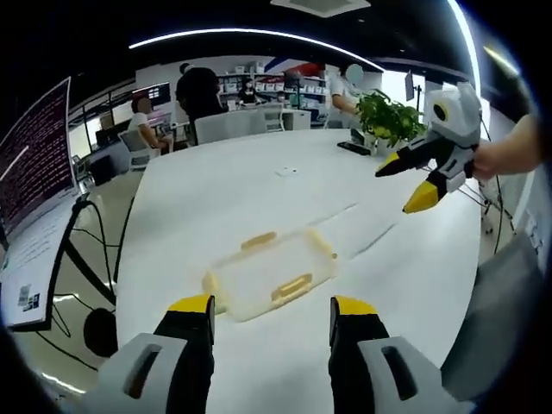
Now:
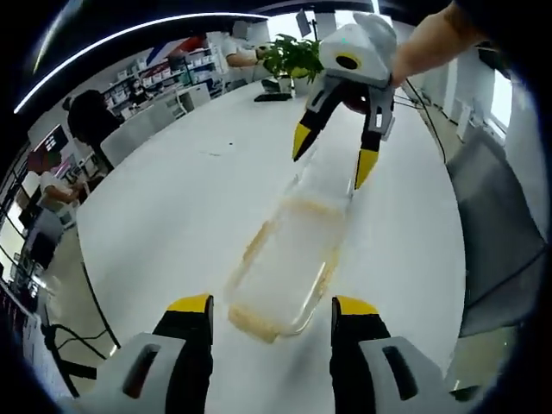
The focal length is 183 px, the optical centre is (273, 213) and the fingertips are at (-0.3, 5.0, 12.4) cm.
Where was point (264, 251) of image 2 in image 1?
[260, 253]
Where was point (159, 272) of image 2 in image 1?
[181, 231]
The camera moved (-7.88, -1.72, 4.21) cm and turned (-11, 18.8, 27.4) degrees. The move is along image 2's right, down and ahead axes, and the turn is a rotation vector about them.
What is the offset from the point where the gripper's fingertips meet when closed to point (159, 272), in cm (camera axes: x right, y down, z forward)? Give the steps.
Same point in image 1: (181, 231)
Lens distortion: too large to triangulate
Estimated depth ≈ 24.2 cm
Right of the camera ≈ -18.3 cm
Down from the camera ≈ 9.6 cm
Offset = (right, down, depth) - fingertips = (-18.3, 9.6, 24.2) - (-0.3, 5.0, 12.4) = (-18.0, 4.6, 11.8) cm
Between the fingers? no
